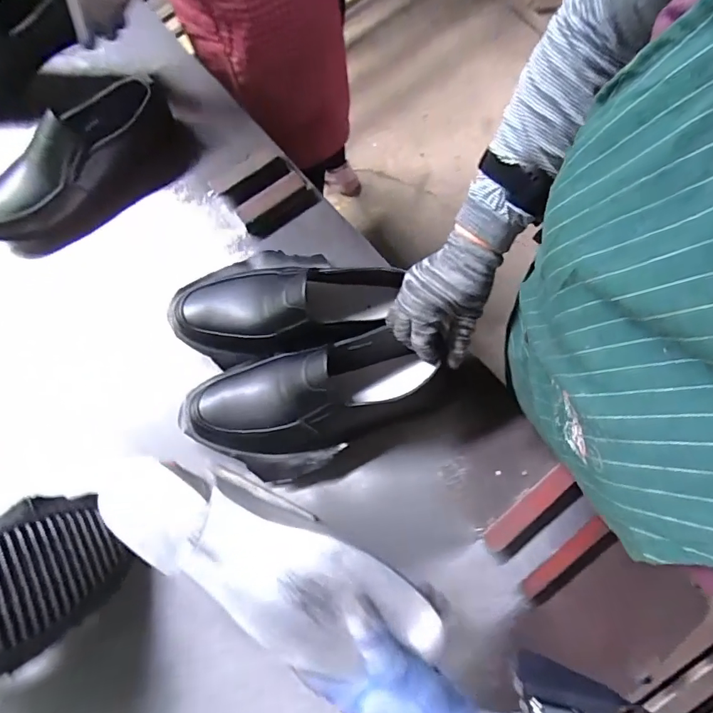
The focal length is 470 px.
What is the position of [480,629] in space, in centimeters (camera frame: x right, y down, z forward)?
(13.5, 29.7, 51.1)

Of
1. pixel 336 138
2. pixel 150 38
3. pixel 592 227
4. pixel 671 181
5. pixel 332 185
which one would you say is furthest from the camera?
pixel 332 185

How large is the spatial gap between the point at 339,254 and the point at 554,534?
43.3cm

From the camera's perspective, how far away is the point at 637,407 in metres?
0.229

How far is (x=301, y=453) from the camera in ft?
1.762

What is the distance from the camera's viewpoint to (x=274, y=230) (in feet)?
2.112

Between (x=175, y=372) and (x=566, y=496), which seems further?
(x=175, y=372)

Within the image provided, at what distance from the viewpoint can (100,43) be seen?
64.5 cm

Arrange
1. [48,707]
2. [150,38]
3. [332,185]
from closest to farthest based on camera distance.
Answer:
[48,707], [150,38], [332,185]

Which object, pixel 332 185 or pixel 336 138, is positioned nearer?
pixel 336 138

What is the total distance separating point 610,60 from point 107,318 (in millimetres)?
630

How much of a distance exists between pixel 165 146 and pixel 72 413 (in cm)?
40.5

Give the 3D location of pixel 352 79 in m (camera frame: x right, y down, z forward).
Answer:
(-0.014, -0.976, 1.660)

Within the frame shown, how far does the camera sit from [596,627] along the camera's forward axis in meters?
0.558

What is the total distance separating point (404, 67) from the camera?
62.04 inches

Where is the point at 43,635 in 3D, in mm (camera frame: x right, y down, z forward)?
(-283, 252, 425)

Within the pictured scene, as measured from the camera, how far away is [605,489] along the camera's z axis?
258 mm

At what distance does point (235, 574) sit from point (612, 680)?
0.457 meters

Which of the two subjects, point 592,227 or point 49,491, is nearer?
point 592,227

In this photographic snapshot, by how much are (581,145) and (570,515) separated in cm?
41.4

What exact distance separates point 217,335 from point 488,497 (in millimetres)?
367

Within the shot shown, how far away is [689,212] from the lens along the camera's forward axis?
0.621 ft

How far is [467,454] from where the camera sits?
0.558m
